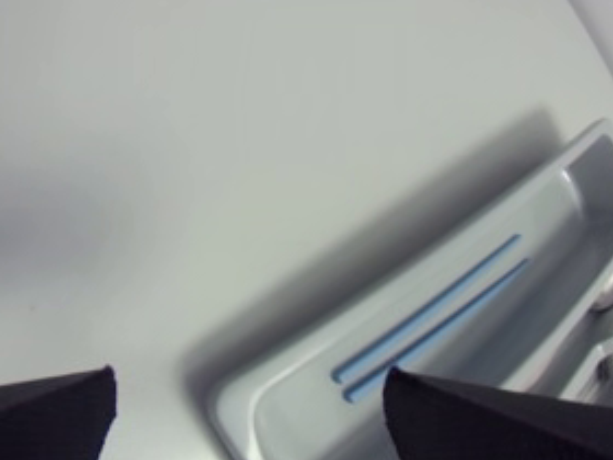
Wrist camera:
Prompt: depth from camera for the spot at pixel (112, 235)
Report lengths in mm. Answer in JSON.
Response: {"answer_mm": 213}

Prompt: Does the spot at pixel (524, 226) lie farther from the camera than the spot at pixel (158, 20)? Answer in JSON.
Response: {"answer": true}

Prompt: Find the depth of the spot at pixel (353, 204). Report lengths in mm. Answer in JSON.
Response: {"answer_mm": 276}

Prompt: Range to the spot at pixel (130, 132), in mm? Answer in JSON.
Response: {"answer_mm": 227}

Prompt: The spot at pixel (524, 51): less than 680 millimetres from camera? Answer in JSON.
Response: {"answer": true}

